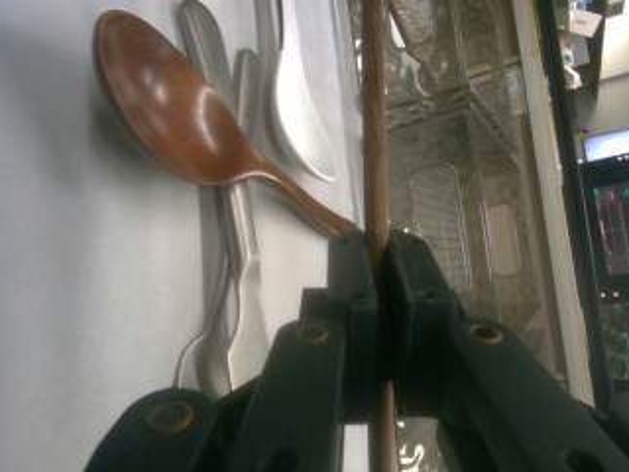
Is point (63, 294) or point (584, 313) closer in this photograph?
point (63, 294)

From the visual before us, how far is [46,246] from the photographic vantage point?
0.118 meters

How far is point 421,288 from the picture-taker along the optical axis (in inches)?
3.01

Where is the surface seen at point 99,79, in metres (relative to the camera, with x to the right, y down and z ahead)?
(-0.052, -0.038, 0.105)

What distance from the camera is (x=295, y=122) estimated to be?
0.687 feet

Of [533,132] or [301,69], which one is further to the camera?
[533,132]

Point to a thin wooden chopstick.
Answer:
(372, 118)

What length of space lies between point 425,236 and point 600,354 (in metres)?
1.105

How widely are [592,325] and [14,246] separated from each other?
1281 mm

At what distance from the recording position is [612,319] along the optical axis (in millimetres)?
1651

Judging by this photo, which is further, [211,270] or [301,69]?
[301,69]

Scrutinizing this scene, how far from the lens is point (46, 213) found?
0.119 metres

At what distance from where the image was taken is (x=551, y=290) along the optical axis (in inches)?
59.73

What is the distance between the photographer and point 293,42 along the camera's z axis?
21.7 cm

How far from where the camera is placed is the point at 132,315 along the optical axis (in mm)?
137

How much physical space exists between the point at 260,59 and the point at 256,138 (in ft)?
0.157

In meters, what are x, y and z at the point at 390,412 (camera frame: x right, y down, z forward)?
(0.015, 0.035, 0.084)

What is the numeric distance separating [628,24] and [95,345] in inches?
138.23
